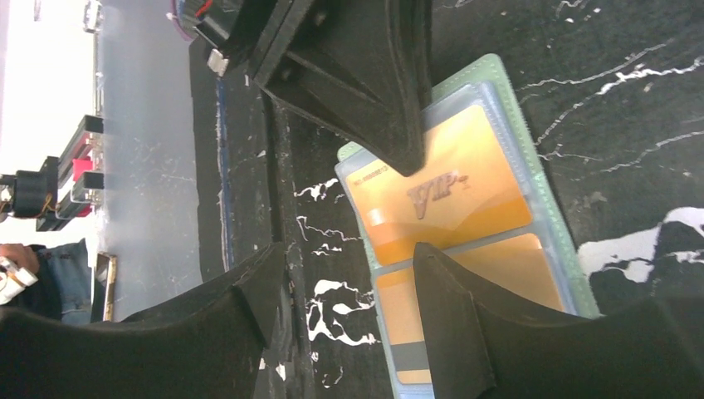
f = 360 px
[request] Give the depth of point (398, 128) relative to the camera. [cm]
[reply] Approximately 15.6 cm.
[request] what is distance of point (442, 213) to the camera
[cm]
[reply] Somewhere near 16.8 cm.
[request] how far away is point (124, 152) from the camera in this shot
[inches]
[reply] Roughly 22.1 in.
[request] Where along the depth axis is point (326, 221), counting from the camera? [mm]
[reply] That's 237 mm.
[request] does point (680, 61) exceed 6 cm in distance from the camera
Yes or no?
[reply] Yes
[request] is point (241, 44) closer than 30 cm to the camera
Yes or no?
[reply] Yes
